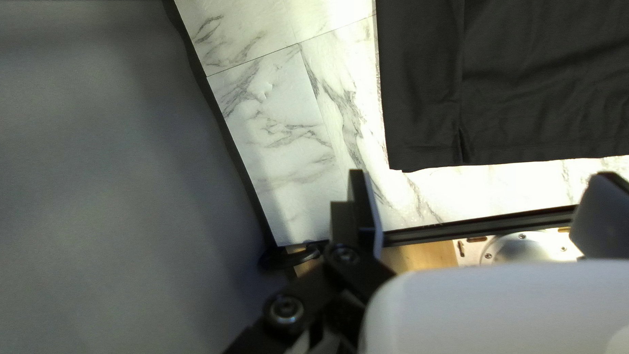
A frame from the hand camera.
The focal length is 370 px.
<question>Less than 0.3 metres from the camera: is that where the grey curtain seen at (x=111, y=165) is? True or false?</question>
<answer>false</answer>
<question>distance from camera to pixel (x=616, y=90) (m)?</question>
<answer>approximately 0.427 metres</answer>
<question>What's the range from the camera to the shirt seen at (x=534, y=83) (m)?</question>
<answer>approximately 0.448 metres</answer>
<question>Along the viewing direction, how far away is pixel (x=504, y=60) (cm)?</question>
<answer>approximately 44.7 centimetres</answer>
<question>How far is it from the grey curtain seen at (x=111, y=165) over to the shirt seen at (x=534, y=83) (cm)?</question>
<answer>approximately 50.7 centimetres</answer>
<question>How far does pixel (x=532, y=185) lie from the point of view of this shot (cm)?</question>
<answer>approximately 49.8 centimetres</answer>
